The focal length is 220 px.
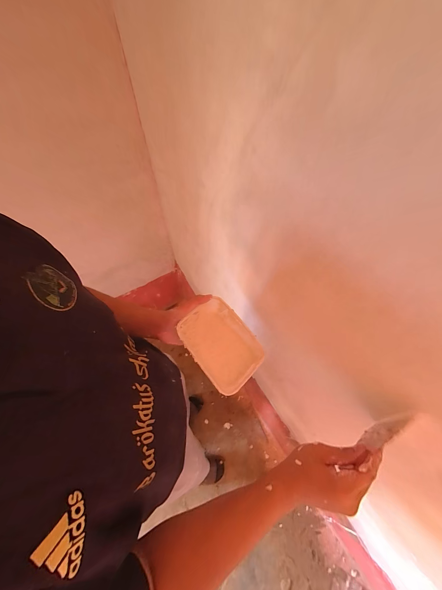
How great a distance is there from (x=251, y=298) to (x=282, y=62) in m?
0.47

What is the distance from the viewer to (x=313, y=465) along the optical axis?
31.1 centimetres

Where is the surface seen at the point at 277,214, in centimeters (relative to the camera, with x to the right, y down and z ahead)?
(9.3, -13.1, 36.5)

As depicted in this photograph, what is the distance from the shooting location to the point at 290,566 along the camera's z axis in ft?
3.64

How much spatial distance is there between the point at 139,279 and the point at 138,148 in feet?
2.08

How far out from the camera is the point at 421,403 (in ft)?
0.92

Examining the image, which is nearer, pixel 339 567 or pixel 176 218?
pixel 176 218

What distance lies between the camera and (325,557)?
3.642 ft

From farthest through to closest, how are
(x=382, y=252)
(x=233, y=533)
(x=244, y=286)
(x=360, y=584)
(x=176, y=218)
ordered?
(x=360, y=584) → (x=176, y=218) → (x=244, y=286) → (x=233, y=533) → (x=382, y=252)

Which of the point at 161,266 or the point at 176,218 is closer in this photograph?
the point at 176,218

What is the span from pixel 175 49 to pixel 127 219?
580mm

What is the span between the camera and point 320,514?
117.1cm

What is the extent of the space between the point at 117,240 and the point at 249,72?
0.82 m

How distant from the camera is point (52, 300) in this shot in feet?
0.76

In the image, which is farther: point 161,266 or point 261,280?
point 161,266

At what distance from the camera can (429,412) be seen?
278 millimetres

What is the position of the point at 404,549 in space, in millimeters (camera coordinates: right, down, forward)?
(452, 626, 548)

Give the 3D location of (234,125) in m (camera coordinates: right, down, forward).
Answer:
(0.022, -0.271, 0.356)

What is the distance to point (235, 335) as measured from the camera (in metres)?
0.49

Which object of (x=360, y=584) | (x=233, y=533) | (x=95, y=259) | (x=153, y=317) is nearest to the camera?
(x=233, y=533)

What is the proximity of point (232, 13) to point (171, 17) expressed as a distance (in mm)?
221

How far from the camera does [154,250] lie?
3.662 feet

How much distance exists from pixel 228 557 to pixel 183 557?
59mm
